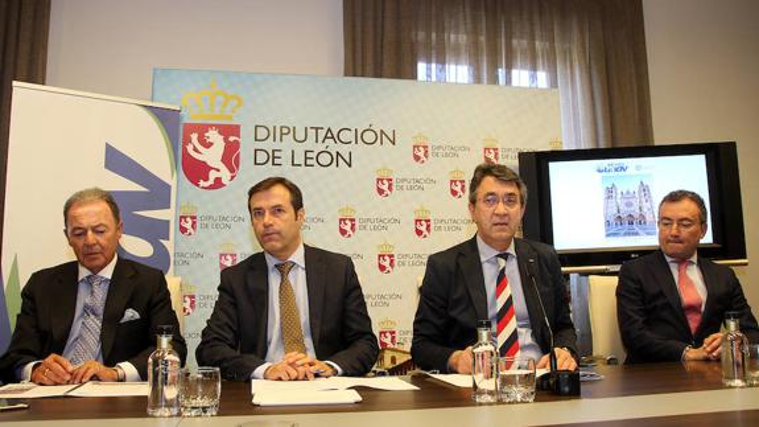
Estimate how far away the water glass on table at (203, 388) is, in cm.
154.1
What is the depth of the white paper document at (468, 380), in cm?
203.5
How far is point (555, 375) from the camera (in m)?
1.729
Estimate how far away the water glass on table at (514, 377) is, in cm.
167.7
